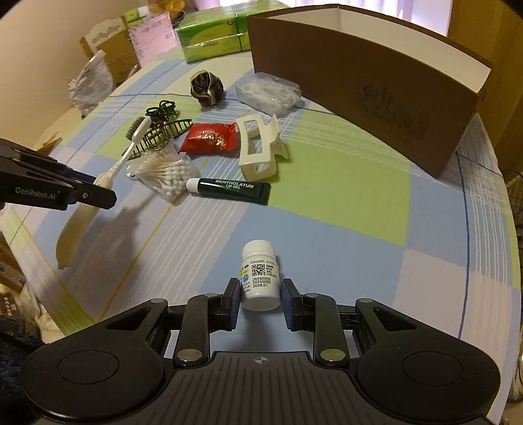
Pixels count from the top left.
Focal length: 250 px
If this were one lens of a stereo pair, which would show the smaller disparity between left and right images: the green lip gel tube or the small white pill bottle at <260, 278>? The green lip gel tube.
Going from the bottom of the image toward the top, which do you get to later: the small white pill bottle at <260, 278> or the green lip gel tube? The green lip gel tube.
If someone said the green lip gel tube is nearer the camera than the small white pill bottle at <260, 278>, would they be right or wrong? Wrong.
